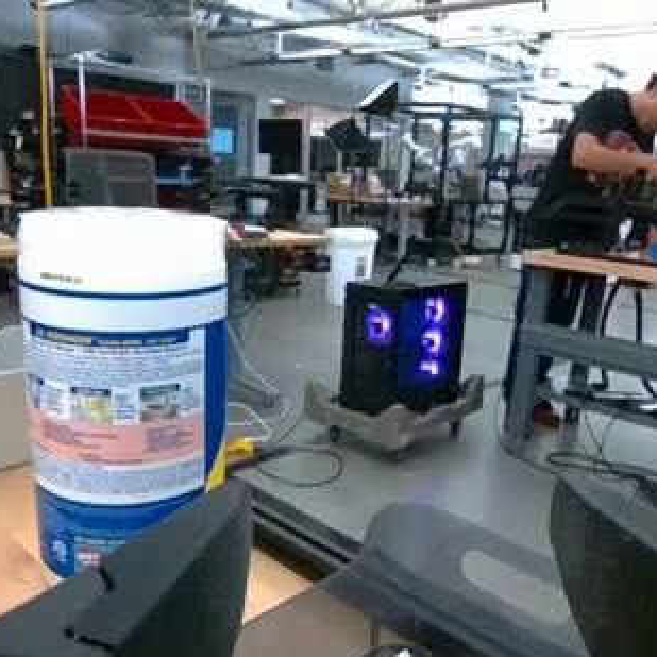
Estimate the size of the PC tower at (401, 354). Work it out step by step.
True size ≈ 42.2 cm
Edges: (398, 402), (407, 283)
Size in the image = sqrt((407 - 398)^2 + (402 - 283)^2) = 119 px
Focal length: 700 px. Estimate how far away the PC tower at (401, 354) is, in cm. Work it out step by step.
Distance = focal length * true size / size in the image = 700 * 42.2 / 119 = 248.2 cm
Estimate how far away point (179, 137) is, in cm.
383.9
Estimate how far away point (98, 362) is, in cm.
34.2
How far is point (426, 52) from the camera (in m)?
4.908
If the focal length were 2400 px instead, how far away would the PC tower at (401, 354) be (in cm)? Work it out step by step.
Distance = focal length * true size / size in the image = 2400 * 42.2 / 119 = 851.1 cm
